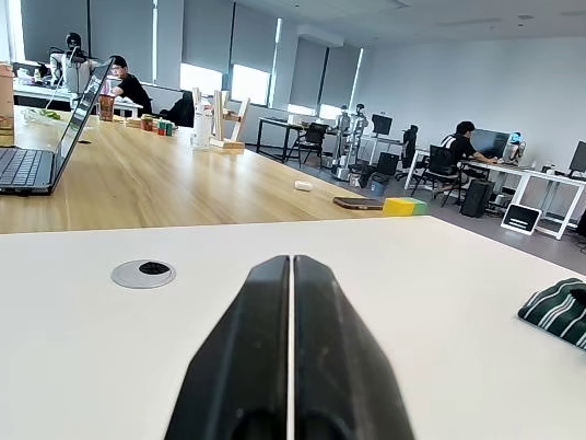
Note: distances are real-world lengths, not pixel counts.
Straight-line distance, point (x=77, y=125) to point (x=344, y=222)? Roughly 0.520 m
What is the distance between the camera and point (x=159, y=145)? Roughly 1.167 m
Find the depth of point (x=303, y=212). Roughly 0.702 m
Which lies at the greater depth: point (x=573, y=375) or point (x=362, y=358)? Point (x=573, y=375)
